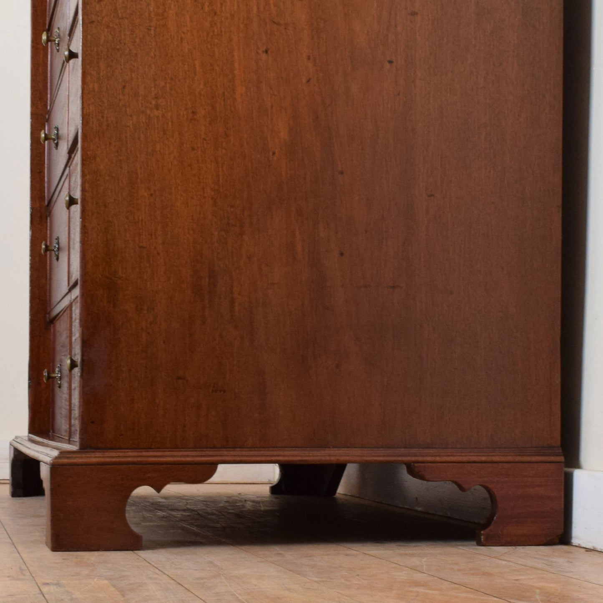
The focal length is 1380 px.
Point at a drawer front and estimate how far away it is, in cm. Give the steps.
Pixel: (74, 371)
Edges: (74, 442), (76, 298)
Apparent size = √((76 − 74)² + (442 − 298)²) = 144 px
True size ≈ 15.5 cm
Depth = focal length × true size / apparent size = 1380 × 15.5 / 144 = 148.5 cm
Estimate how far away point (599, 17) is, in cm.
152.9
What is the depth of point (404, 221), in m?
1.479
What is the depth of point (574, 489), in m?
1.483
